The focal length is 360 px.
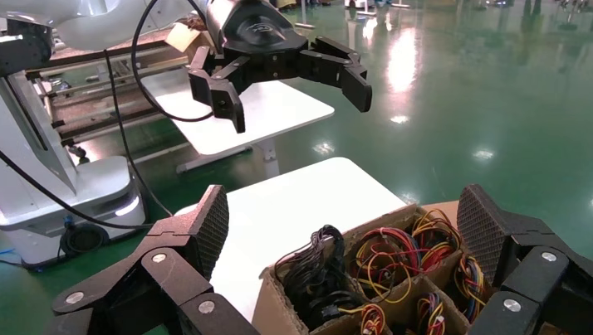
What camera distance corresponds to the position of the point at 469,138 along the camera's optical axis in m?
2.36

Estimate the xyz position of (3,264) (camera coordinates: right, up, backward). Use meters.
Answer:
(-1.364, -0.457, -1.753)

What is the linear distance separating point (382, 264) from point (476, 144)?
213.1 centimetres

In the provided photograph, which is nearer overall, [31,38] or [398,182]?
[31,38]

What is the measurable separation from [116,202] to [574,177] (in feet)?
7.97

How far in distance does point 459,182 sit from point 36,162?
2.03 metres

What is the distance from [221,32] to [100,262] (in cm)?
169.6

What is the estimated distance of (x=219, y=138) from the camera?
4.427ft

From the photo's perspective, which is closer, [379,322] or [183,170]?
[379,322]

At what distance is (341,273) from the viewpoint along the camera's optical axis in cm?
44.4

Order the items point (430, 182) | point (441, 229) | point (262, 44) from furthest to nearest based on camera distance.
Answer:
point (430, 182) → point (441, 229) → point (262, 44)

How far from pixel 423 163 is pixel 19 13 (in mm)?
2037

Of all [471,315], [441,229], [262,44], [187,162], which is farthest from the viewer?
[187,162]

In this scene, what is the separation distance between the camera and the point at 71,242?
1.67 metres

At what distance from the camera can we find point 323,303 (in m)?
0.41

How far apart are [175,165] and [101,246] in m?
0.73

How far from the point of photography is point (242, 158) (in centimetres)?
239.7

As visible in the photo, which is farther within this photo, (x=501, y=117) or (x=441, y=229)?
(x=501, y=117)

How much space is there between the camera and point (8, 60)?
4.343 feet

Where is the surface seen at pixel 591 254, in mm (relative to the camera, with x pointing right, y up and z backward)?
(1292, -379, -1484)

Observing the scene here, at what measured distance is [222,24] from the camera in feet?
1.11

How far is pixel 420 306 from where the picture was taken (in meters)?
0.42

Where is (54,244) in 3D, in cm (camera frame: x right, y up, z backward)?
(-108.5, -34.7, -167.6)
